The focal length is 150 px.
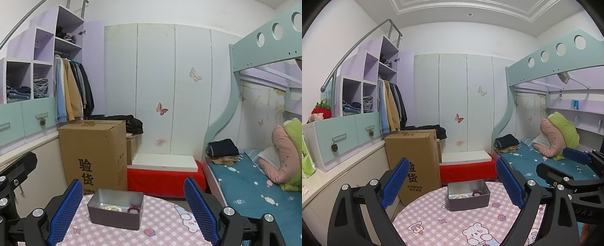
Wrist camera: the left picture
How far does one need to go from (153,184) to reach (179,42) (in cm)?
150.1

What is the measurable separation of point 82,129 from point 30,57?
0.685 meters

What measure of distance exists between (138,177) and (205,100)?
1053mm

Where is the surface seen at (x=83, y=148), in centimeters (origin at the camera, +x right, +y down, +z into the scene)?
(-47.3, 17.4, 99.1)

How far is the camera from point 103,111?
1642 mm

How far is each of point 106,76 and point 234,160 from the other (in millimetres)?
1626

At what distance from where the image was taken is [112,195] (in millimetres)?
429

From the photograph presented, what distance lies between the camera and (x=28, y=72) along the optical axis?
2.643 ft

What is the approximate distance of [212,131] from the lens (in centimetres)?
160.9

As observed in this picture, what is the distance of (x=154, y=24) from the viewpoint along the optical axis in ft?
4.827

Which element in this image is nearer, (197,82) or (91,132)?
(91,132)

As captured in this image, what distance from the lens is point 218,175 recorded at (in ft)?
3.874

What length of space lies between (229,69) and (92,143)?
156.6 cm

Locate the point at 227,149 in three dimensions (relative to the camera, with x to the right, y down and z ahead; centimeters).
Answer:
(77.4, 24.4, 138.6)

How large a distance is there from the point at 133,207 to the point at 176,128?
130.0 centimetres

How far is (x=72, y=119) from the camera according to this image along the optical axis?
1.150 m

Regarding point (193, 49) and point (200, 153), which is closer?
point (193, 49)

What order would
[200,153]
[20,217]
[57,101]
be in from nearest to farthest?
[20,217], [57,101], [200,153]

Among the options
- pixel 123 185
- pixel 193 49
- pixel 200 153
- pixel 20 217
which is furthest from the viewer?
pixel 200 153

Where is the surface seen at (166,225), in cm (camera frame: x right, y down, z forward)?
(5.2, 28.4, 36.7)

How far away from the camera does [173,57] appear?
1.532m

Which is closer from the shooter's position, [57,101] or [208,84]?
[57,101]

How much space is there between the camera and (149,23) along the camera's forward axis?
147.4 centimetres
